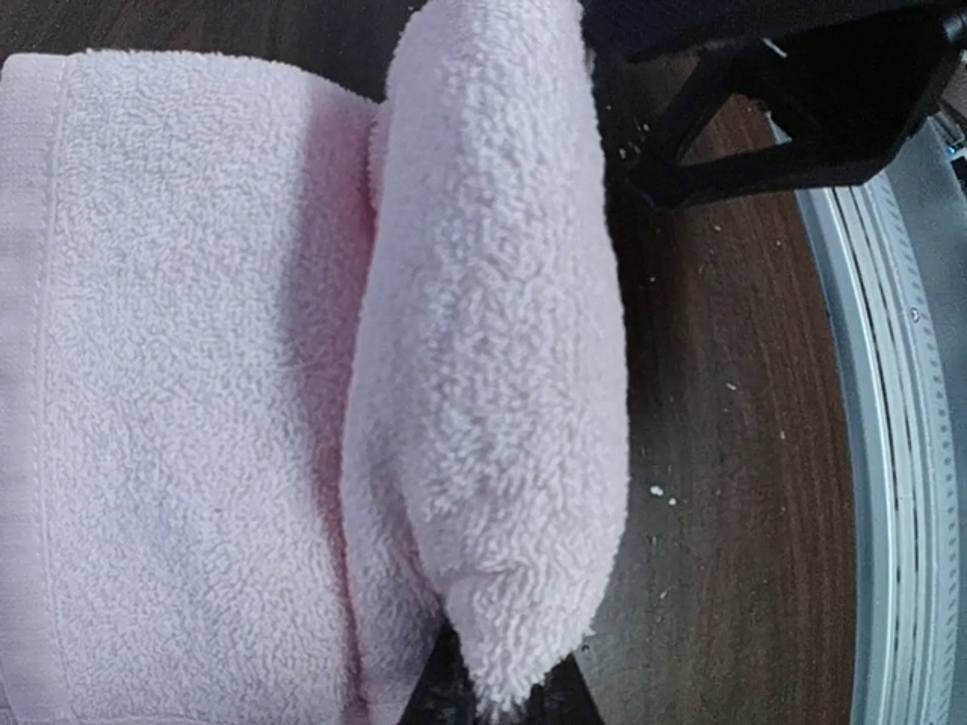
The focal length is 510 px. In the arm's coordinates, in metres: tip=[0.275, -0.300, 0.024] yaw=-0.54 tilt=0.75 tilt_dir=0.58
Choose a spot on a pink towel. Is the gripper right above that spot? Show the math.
Pink towel: at (236, 547)
Where the gripper would land: (466, 616)
Offset right in the image: about -0.052 m
Offset up in the image: about 0.018 m
Image right, in the arm's axes = (cos(yaw), sin(yaw)) = (cos(-0.54), sin(-0.54)) = (0.858, -0.514)
Image up, in the arm's axes = (-sin(yaw), cos(yaw)) = (0.514, 0.858)
Move = offset right * image right + offset up * image up = -0.052 * (0.858, -0.514) + 0.018 * (0.514, 0.858) = (-0.035, 0.042) m
New position = tip + move = (0.275, -0.300) + (-0.035, 0.042) = (0.240, -0.258) m
Distance to move = sqrt((-0.035)^2 + 0.042^2) = 0.055 m
Lined up (within 0.02 m)? 0.055 >= 0.02, so no
